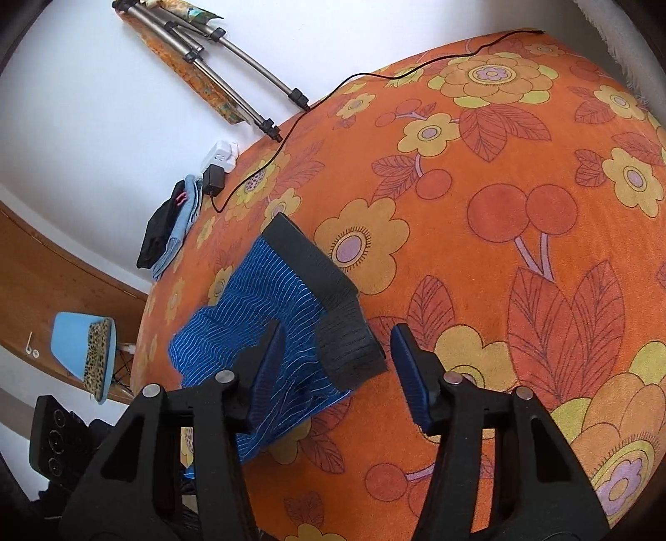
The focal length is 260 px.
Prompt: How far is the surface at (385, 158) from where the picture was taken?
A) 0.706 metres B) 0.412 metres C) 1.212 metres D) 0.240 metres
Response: D

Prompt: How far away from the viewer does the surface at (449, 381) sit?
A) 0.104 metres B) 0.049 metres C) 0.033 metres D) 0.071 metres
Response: D

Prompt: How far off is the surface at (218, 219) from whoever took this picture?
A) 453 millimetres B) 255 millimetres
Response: A

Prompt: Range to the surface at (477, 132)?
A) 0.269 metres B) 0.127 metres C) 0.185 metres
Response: C

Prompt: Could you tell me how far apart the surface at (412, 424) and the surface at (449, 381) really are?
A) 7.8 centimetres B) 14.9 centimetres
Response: A

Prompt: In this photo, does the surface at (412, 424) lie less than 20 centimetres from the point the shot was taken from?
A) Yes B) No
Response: A

